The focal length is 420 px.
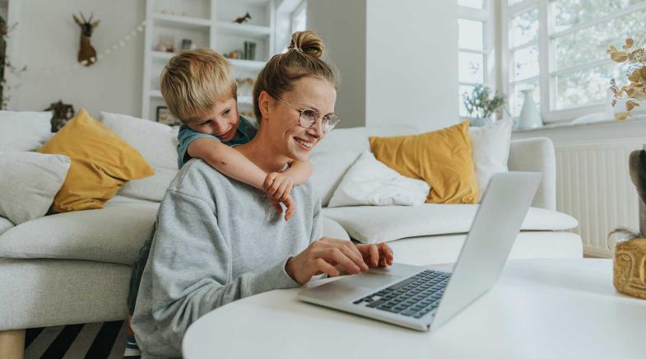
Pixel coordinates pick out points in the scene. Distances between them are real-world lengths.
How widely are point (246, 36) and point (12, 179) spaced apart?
4.14 metres

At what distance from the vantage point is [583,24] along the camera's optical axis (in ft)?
10.9

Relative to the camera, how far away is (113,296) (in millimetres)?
1288

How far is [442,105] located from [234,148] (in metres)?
2.85

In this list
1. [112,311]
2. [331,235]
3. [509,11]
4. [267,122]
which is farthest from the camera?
[509,11]

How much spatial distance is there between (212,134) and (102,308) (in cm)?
66

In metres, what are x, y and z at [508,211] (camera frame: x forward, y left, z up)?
(0.58, -0.26, -0.04)

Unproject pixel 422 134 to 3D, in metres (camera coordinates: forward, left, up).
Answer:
(2.33, -0.55, 0.25)

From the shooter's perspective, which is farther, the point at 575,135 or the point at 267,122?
the point at 575,135

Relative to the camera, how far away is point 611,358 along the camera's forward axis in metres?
0.46

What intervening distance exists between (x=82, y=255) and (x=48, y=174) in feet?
1.27

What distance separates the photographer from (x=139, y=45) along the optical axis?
4.71 meters

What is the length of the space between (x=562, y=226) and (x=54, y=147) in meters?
2.22

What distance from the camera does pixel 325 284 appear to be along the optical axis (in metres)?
0.67

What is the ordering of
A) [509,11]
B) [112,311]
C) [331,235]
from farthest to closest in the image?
[509,11], [331,235], [112,311]

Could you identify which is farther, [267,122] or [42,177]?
[42,177]

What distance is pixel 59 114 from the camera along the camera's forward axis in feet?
14.1

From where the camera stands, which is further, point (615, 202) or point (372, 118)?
point (372, 118)

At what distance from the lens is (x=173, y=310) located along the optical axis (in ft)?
2.30

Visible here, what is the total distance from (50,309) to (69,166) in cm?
54

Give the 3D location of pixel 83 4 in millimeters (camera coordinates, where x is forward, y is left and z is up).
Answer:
(4562, 2585, 1887)

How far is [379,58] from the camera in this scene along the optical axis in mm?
3330

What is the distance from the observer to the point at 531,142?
2.17 metres
